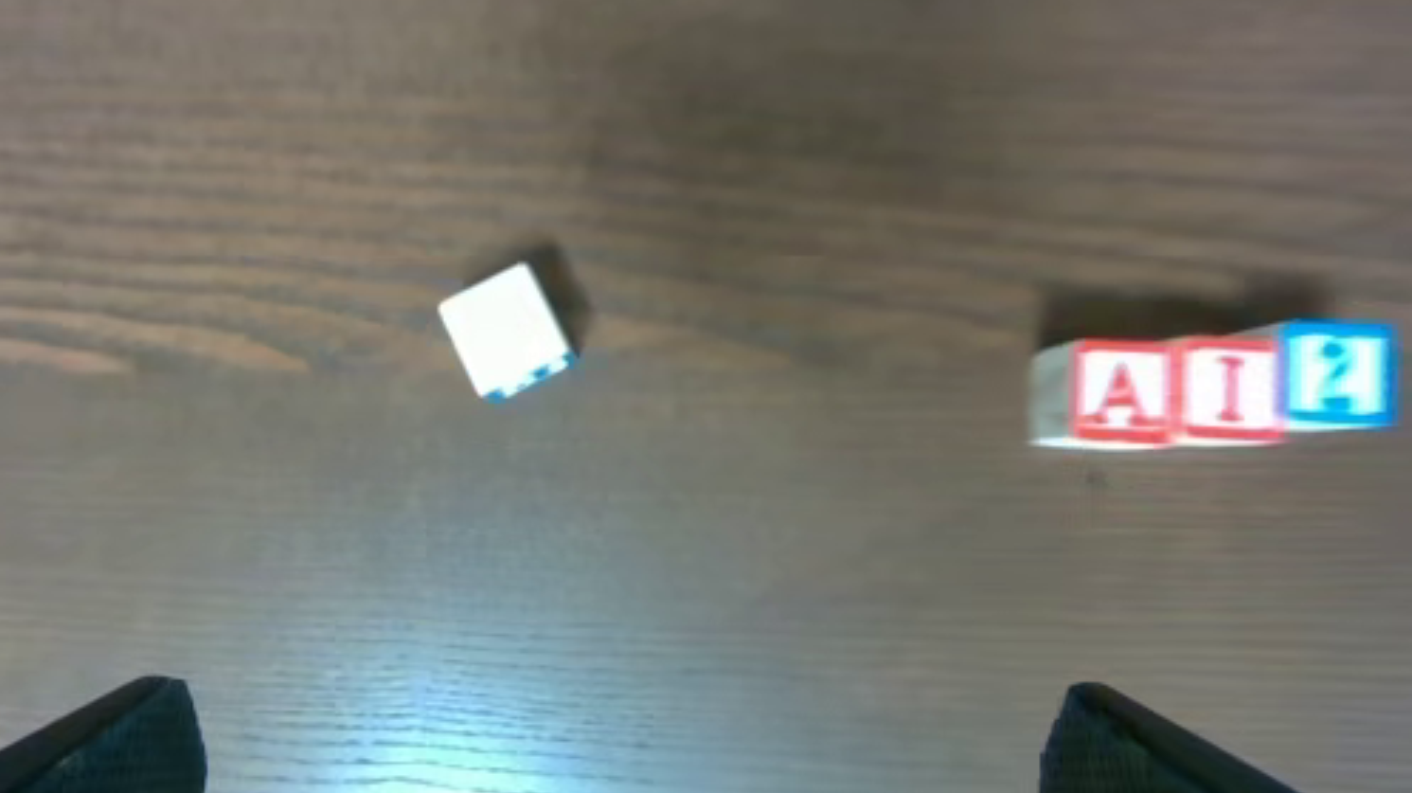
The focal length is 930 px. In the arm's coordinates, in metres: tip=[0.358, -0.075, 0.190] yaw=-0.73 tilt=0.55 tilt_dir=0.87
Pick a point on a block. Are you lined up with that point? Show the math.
Block: at (498, 316)
Going straight down, the gripper lands at: (621, 569)
Error right in the image ~ -0.038 m
Error up in the image ~ 0.076 m
Image right, in the arm's axes = (cos(yaw), sin(yaw)) = (cos(-0.73), sin(-0.73)) = (0.745, -0.667)
Image up, in the arm's axes = (-sin(yaw), cos(yaw)) = (0.667, 0.745)
Move = error right * image right + error up * image up = -0.038 * (0.745, -0.667) + 0.076 * (0.667, 0.745) = (0.022, 0.082) m
New position = tip + move = (0.358, -0.075) + (0.022, 0.082) = (0.380, 0.007) m
Length of the move = sqrt(0.022**2 + 0.082**2) = 0.085 m
Lined up (within 0.02 m)? 0.085 >= 0.02, so no
